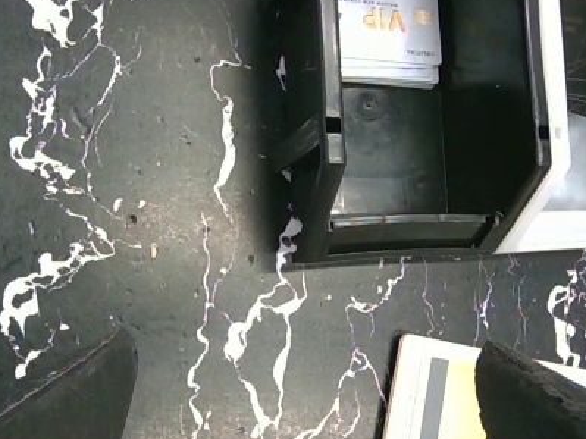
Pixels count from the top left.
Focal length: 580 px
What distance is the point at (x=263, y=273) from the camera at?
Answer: 31.0 cm.
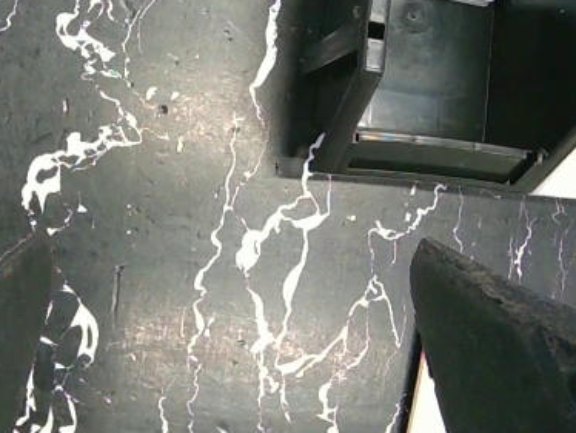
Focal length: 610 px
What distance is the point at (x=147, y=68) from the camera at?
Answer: 28.5 cm.
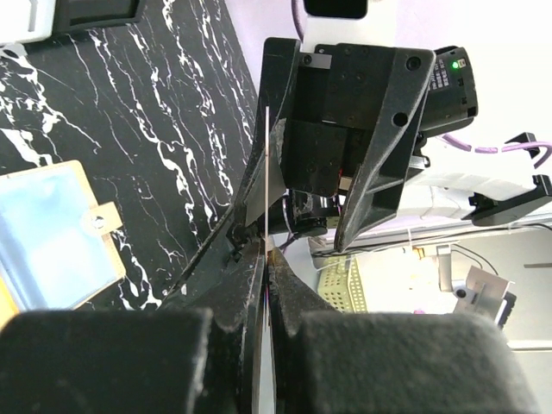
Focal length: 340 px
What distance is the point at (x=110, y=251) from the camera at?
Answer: 28.2 cm.
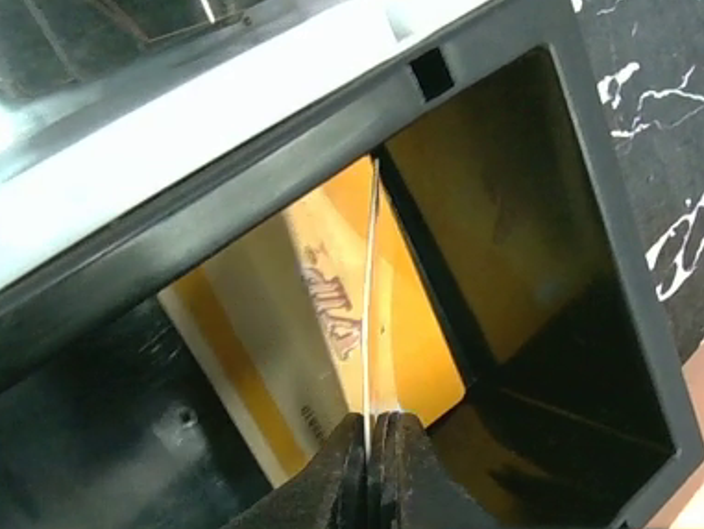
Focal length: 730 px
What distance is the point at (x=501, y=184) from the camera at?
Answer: 16.3 cm.
